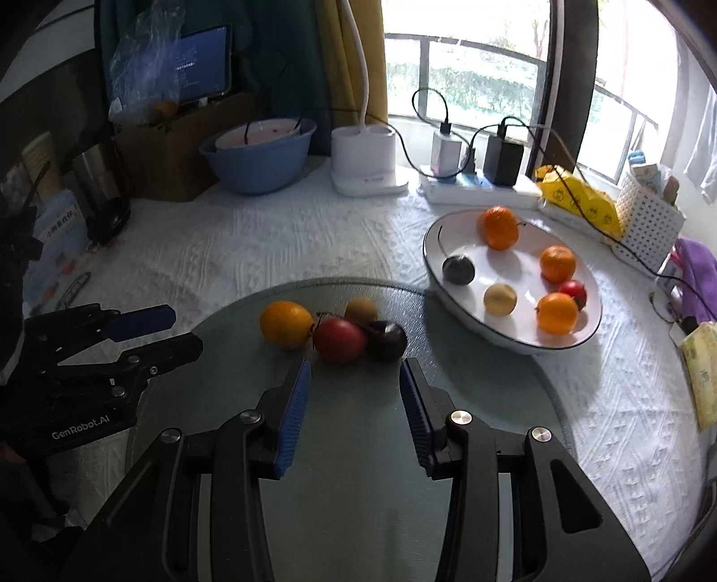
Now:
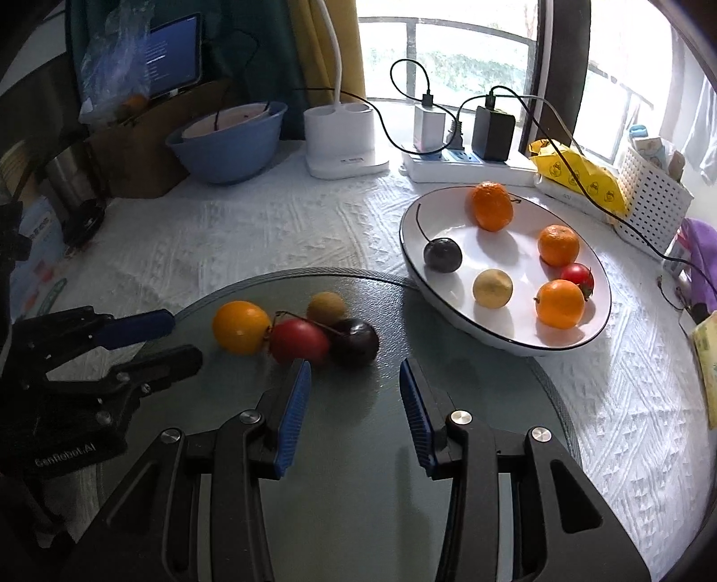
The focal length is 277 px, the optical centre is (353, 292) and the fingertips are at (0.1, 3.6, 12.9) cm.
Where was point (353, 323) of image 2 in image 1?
[386, 324]
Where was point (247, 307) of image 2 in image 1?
[293, 307]
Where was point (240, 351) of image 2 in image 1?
[287, 345]
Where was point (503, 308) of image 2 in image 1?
[508, 316]
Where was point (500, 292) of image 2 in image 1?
[506, 302]
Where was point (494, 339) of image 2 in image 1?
[502, 339]
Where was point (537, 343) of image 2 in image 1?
[536, 344]
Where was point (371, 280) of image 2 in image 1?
[397, 289]
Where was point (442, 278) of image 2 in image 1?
[458, 290]
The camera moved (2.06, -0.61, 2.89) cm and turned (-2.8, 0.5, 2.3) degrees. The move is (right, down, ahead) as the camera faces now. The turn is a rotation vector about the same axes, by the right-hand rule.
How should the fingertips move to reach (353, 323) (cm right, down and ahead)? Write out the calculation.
Match in image 1: (386, 324)
Lens distortion: small
Corrected for the turn = (386, 324) rotated by (2.8, -0.5, -2.3) degrees = (384, 309)
Parallax in x = 384 - 353 = 31 px
Pixels from centre = 384 - 353 = 31 px
Depth = (focal length * move right - pixels from centre * move ahead) / parallax = (277 * 2.06 - 31 * 2.89) / 31 = (570.62 - 89.59) / 31 = 481.03 / 31 = 15.5 cm
Right of the camera = (x - centre x) * depth / focal length = (353 - 353) * 15.5 / 277 = 0.0 cm
Down from the camera = (y - centre y) * depth / focal length = (323 - 292) * 15.5 / 277 = 1.7 cm
From the fingertips = (right, down, depth) - fingertips = (0.0, 1.7, 15.5) - (0.1, 3.6, 12.9) = (-0.1, -1.9, 2.6) cm
Between the fingers? no
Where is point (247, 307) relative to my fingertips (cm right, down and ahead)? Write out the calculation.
Match in image 1: (293, 307)
Lens distortion: too large to triangulate
Depth by eye ≈ 15.0 cm
Right of the camera ≈ -6.1 cm
Down from the camera ≈ 0.8 cm
From the fingertips = (right, down, depth) - fingertips = (-6.1, 0.8, 15.0) - (0.1, 3.6, 12.9) = (-6.2, -2.8, 2.1) cm
Between the fingers? no
